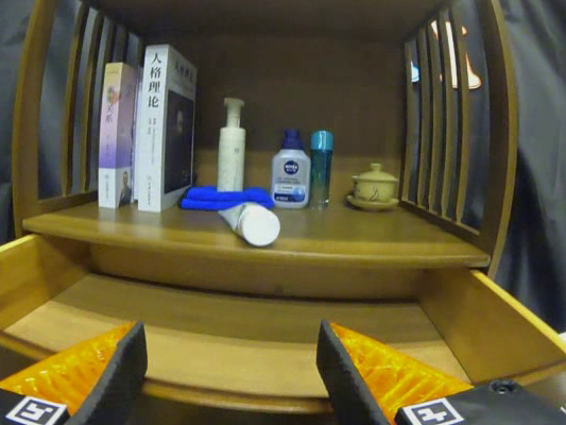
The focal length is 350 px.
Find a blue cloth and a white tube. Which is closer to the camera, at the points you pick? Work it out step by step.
Blue cloth: at (202, 198), depth ≈ 50.7 cm
White tube: at (254, 222), depth ≈ 32.7 cm
Comparison: 32.7 < 50.7
Answer: white tube
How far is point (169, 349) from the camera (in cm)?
31.3
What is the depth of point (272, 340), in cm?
34.0
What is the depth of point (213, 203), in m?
0.50
